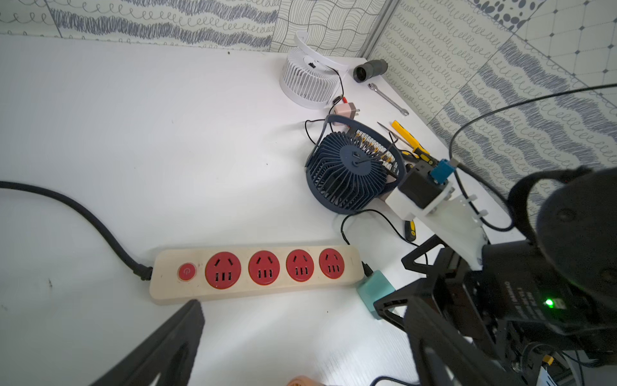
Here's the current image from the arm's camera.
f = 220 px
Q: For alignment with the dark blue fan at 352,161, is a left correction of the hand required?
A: No
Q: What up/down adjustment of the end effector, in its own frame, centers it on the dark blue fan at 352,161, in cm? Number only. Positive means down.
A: 3.6
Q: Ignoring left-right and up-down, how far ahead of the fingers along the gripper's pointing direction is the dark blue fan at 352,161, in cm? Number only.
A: 27.5
